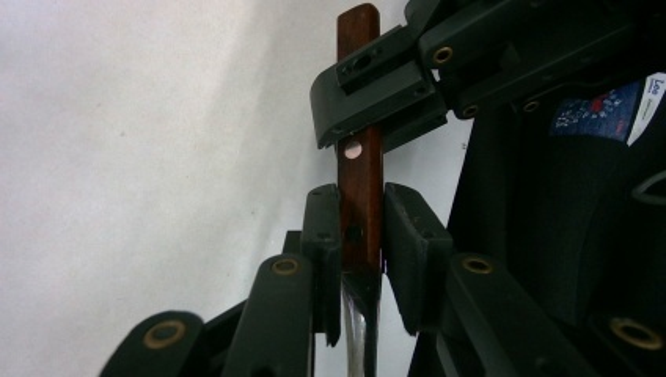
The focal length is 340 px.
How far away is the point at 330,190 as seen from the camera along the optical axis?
0.091 meters

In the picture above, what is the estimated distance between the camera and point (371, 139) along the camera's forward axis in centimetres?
9.4

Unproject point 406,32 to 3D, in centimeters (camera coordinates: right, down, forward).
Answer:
(2.0, -4.1, 8.8)

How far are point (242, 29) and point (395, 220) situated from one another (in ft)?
0.361

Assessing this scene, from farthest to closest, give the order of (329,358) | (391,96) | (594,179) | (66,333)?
(594,179), (329,358), (66,333), (391,96)

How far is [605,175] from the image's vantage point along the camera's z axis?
197 mm

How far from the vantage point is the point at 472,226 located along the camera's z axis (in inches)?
6.85

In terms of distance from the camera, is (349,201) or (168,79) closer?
(349,201)

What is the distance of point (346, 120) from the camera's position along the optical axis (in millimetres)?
93

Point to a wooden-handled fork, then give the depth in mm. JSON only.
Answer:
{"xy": [358, 195], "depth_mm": 89}

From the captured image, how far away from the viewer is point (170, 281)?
12.7cm

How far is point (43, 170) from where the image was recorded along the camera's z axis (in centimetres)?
11.8

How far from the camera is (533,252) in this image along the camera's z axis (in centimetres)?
19.9

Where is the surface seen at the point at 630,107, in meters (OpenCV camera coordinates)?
(0.176, -0.047, 0.198)

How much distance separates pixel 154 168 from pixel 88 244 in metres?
0.035

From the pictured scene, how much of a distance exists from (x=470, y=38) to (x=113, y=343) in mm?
152

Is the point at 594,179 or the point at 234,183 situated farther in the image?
the point at 594,179

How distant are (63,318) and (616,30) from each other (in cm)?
19.1
